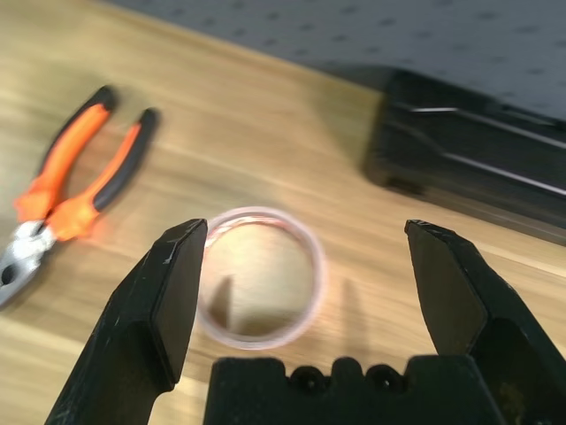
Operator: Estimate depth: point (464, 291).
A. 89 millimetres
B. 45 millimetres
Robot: A
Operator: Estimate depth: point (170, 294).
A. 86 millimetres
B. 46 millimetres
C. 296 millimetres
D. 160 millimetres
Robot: A
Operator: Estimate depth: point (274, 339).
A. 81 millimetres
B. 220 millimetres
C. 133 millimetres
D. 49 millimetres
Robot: B
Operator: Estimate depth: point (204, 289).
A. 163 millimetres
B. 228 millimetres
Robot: B
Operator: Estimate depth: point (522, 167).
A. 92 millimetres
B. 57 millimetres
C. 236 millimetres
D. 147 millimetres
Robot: C
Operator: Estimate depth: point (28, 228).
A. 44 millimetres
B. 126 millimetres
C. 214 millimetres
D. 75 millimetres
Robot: C
